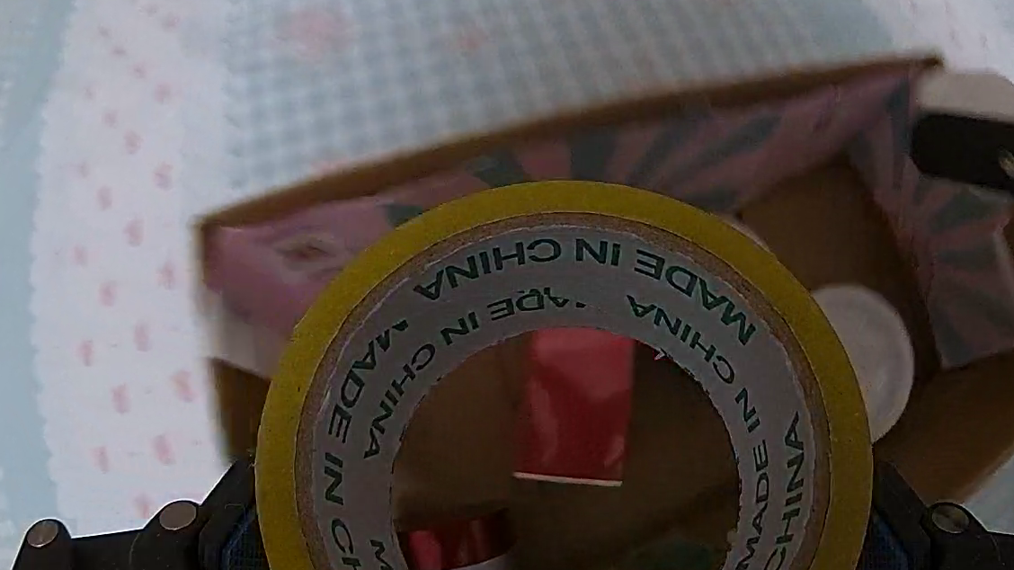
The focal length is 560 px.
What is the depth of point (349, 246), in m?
0.17
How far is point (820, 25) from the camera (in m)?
0.30
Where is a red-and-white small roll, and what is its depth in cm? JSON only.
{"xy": [464, 563], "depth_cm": 16.5}
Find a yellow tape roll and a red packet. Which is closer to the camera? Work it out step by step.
Yellow tape roll: pixel (819, 365), depth ≈ 8.1 cm
Red packet: pixel (576, 410), depth ≈ 19.1 cm
Comparison: 8.1 < 19.1
Closer: yellow tape roll
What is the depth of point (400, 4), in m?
0.28
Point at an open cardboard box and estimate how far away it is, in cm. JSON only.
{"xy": [1008, 401], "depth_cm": 17.3}
